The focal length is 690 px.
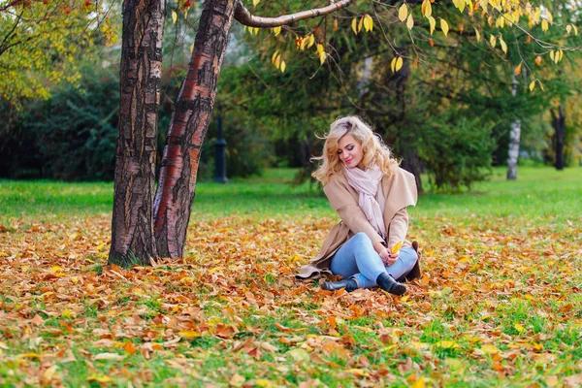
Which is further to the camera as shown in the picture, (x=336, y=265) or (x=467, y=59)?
(x=467, y=59)

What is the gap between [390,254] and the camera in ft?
17.6

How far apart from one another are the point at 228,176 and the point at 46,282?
20.9m

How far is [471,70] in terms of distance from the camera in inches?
579

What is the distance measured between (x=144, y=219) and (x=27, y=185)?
44.1 feet

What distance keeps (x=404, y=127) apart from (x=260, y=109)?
11.2ft

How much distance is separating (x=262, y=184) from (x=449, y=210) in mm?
10888

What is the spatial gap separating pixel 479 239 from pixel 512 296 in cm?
354

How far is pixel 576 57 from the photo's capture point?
13.8 metres

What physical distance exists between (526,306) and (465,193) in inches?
531

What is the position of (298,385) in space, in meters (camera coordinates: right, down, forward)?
(0.03, 0.91, 3.28)

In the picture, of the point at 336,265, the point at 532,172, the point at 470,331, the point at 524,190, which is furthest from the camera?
the point at 532,172

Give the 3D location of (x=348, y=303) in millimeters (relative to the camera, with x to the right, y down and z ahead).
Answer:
(407, 769, 4859)

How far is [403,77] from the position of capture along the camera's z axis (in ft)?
50.3

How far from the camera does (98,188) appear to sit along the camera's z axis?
18297 millimetres

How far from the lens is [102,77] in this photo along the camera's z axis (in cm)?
2295

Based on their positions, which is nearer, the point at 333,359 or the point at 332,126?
the point at 333,359

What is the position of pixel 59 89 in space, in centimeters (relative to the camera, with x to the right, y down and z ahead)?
(-757, -341, 2258)

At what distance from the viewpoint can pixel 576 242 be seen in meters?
8.38

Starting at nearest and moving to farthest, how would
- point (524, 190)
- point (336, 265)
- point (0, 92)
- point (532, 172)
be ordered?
point (336, 265) → point (0, 92) → point (524, 190) → point (532, 172)

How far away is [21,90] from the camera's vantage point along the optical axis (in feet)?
47.3

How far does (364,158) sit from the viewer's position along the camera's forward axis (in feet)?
18.6

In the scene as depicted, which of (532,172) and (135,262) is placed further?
(532,172)
